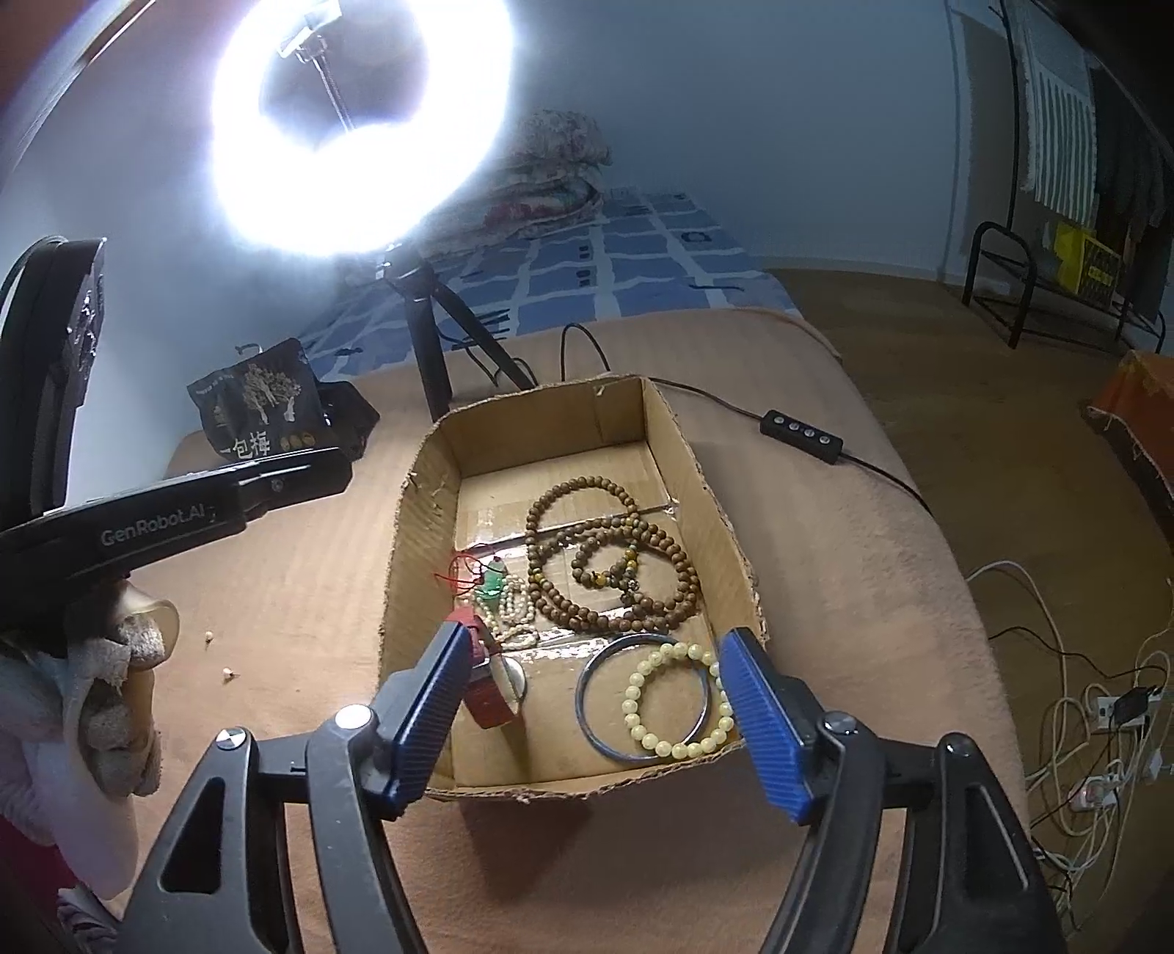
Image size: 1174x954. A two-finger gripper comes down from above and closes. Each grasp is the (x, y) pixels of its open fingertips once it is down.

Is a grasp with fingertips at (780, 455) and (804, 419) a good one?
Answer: Yes

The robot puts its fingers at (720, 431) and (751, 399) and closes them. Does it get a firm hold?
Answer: No

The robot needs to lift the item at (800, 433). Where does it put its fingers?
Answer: [[787, 459], [813, 423]]

